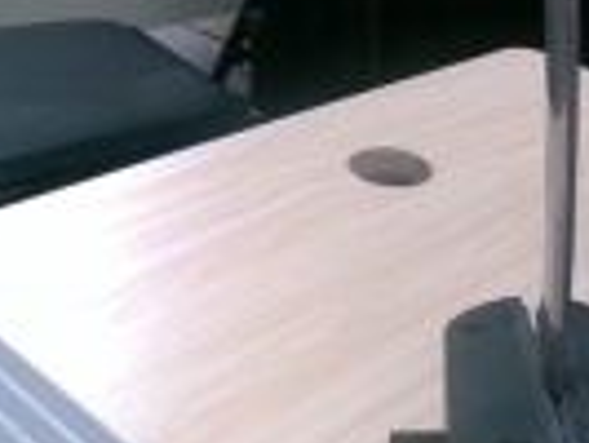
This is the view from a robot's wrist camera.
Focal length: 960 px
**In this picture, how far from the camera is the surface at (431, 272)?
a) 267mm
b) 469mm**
b

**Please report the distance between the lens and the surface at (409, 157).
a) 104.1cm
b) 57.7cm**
b

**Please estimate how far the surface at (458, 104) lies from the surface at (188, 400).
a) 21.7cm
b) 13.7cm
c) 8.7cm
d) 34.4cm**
d

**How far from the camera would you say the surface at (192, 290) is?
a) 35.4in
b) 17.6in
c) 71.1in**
b

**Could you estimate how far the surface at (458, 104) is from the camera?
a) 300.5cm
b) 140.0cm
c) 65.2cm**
c

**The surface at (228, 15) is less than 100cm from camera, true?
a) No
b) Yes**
a

